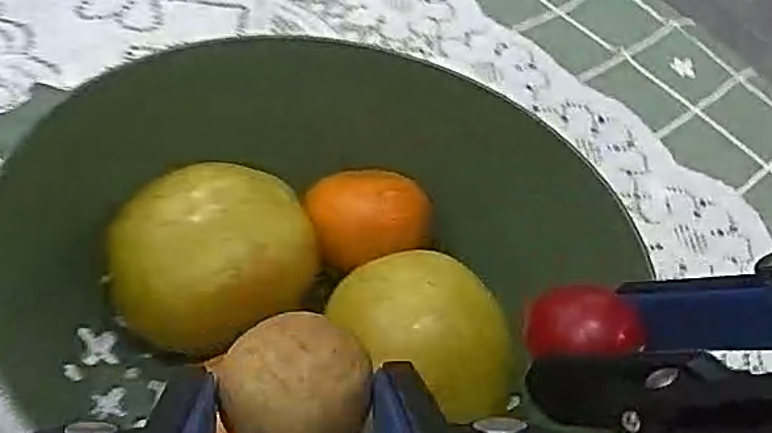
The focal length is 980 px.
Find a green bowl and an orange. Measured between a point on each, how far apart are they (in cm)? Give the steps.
Green bowl: at (302, 110), depth: about 34.4 cm
Orange: at (368, 210), depth: about 32.6 cm
Difference across the image: about 4.0 cm
Depth difference = 34.4 - 32.6 = 1.8 cm
Straight-line distance = sqrt(difference across the image^2 + depth difference^2) = sqrt(4.0^2 + 1.8^2) = 4.4 cm
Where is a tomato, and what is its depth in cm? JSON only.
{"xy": [579, 318], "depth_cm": 22.9}
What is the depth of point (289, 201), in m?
0.317
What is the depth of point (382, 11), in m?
0.504
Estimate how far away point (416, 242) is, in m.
0.331
